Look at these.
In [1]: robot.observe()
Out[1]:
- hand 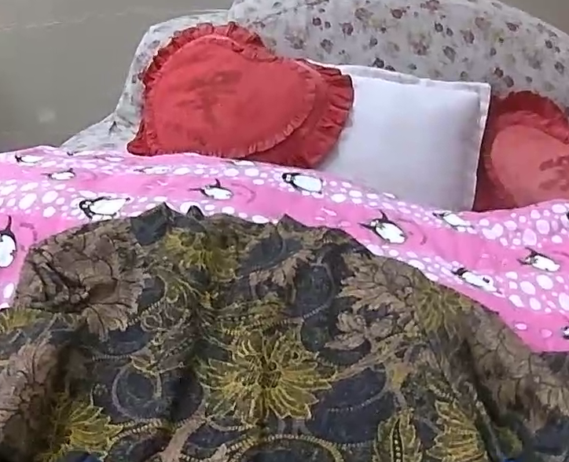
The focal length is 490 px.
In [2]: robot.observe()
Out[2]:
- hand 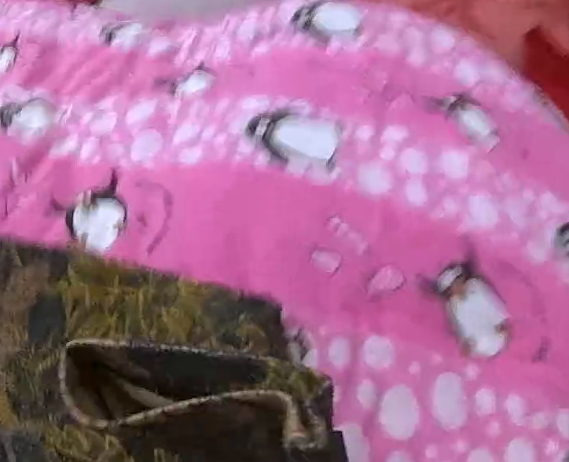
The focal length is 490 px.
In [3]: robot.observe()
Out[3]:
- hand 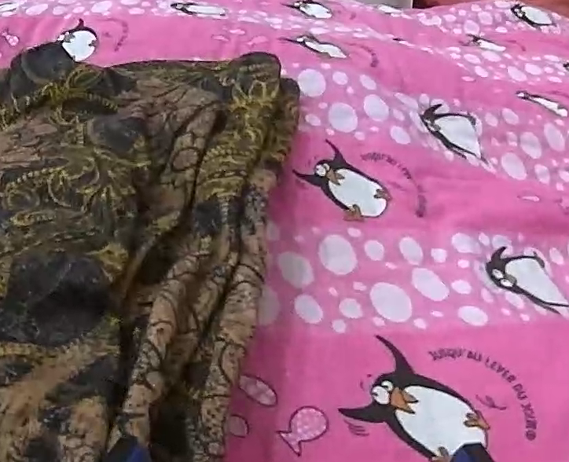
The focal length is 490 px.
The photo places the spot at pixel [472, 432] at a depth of 0.163 metres.
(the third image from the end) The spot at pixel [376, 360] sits 0.348 metres from the camera.
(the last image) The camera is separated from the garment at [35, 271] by 0.157 metres.
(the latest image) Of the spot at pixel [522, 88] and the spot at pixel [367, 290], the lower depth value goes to the spot at pixel [367, 290].
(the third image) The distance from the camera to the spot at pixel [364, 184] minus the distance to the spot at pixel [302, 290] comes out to 0.055 metres.
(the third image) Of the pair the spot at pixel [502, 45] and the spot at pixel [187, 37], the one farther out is the spot at pixel [502, 45].
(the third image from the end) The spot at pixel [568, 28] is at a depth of 1.121 metres.
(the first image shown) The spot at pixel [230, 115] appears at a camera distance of 0.878 metres.
